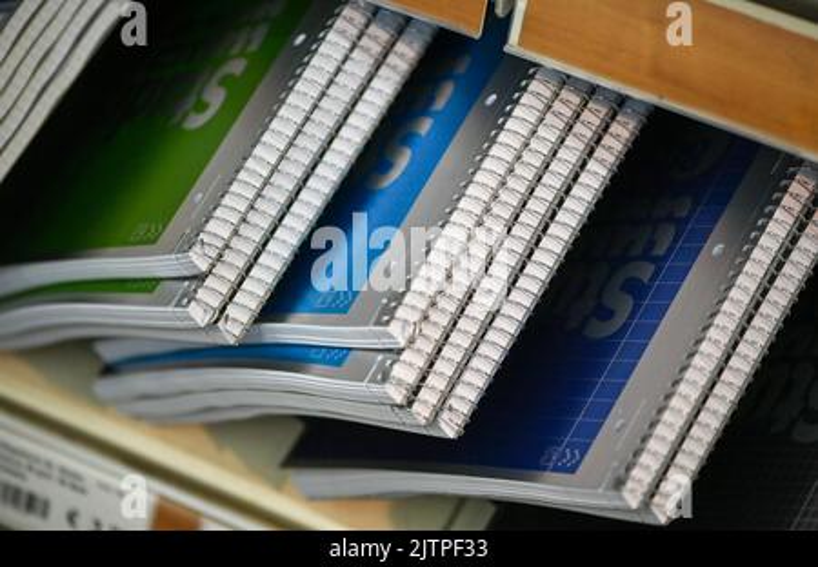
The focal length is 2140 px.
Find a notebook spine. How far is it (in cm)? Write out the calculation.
Pixel: (538, 264)
Opposite edges: (440, 427), (633, 100)
Span in pixels = sqrt((633 - 440)^2 + (427 - 100)^2) = 380 px
True span ≈ 21.5 cm
Distance = focal length * true span / span in pixels = 2140 * 21.5 / 380 = 121.1 cm
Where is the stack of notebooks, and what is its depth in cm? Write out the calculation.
Pixel: (409, 255)
Opposite edges: (153, 418), (606, 91)
Span in pixels = sqrt((606 - 153)^2 + (418 - 91)^2) = 559 px
True span ≈ 32.0 cm
Distance = focal length * true span / span in pixels = 2140 * 32.0 / 559 = 122.5 cm
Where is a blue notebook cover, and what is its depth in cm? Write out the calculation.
Pixel: (578, 317)
Opposite edges: (437, 469), (746, 142)
Span in pixels = sqrt((746 - 437)^2 + (469 - 142)^2) = 450 px
True span ≈ 26.6 cm
Distance = focal length * true span / span in pixels = 2140 * 26.6 / 450 = 126.5 cm
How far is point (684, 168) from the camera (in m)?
1.287
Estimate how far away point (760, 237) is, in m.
1.193
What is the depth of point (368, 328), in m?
1.202
